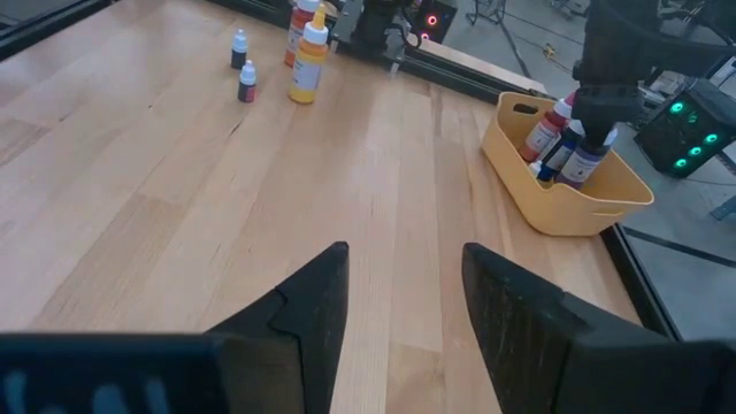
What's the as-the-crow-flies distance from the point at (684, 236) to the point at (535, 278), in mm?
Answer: About 2804 mm
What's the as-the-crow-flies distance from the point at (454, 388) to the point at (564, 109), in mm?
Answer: About 387 mm
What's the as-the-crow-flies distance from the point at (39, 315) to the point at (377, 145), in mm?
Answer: About 346 mm
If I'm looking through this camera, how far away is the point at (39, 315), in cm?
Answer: About 22.8 cm
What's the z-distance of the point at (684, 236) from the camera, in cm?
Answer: About 218.9 cm
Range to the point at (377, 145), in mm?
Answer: About 460 mm
